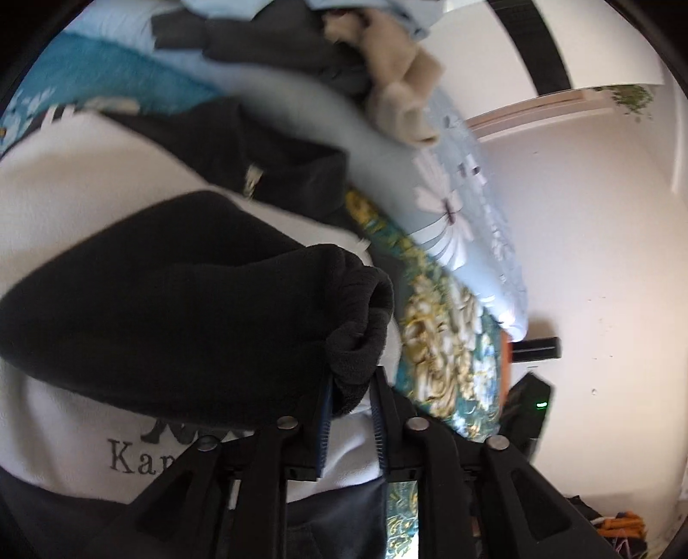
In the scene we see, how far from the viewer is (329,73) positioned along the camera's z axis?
0.691 feet

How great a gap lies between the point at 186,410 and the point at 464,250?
1.456 ft

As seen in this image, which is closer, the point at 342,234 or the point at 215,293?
the point at 215,293

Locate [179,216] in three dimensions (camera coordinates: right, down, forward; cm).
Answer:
(-10.5, -5.2, 13.5)

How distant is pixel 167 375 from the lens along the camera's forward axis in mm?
115

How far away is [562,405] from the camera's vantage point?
0.90m

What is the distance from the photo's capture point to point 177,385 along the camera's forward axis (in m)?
0.12

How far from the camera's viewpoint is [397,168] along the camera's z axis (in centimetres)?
30.2

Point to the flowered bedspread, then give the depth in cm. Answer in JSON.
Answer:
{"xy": [438, 339], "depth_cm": 37.3}

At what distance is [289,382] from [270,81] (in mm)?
264

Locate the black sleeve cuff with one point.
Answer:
[358,327]

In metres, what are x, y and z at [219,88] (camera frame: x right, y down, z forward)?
(-0.124, -0.204, 0.172)

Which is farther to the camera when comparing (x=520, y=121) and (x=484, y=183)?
(x=520, y=121)

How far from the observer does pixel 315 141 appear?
23.6 centimetres

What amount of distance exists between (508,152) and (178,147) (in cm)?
147.7

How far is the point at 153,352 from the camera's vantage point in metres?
0.11

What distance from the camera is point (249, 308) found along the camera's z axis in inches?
5.11

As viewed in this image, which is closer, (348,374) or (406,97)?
(348,374)

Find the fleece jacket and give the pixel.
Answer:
[65,206]

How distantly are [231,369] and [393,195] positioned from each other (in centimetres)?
27.7
